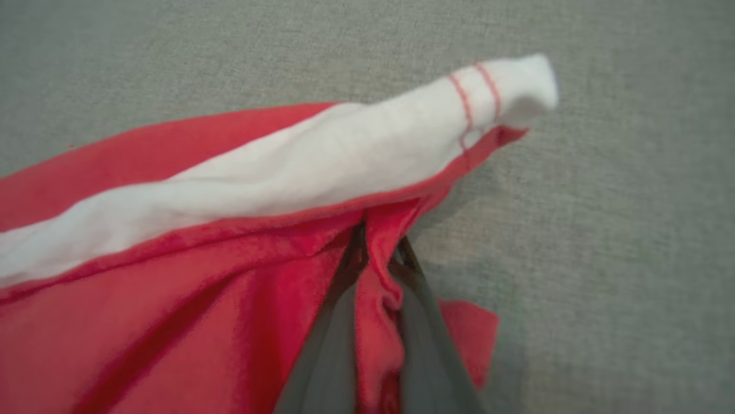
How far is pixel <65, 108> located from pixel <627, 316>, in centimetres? 25.6 centimetres
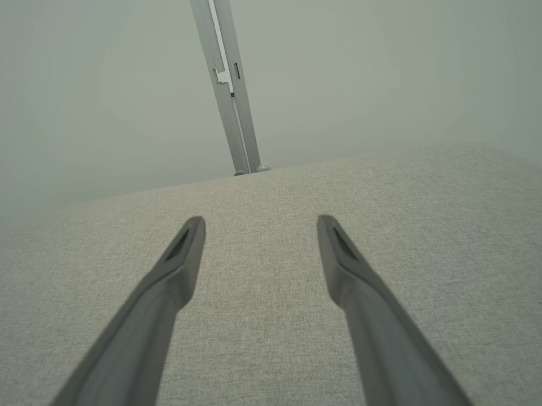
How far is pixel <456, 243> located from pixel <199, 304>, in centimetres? 23.7 centimetres
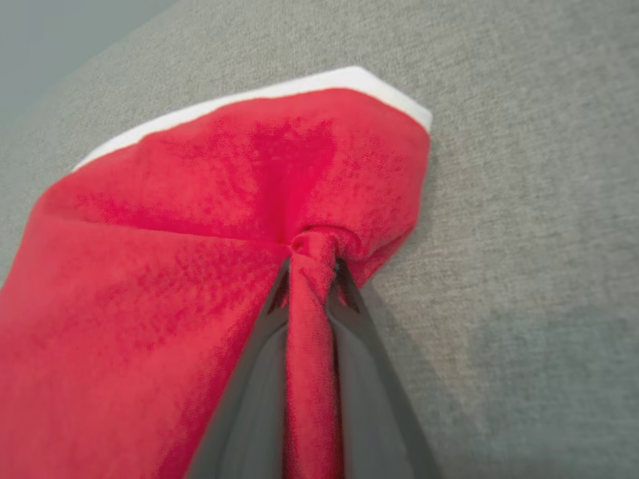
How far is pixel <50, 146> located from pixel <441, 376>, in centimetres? 28.8 centimetres
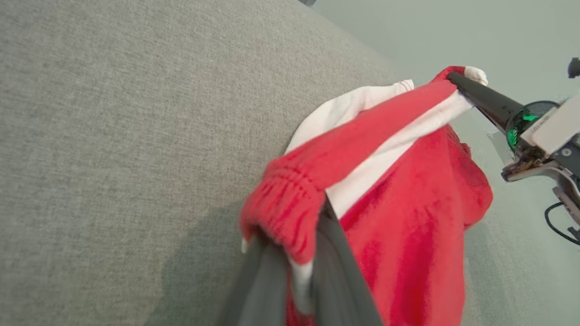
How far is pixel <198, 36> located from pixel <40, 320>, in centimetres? 16.5 centimetres
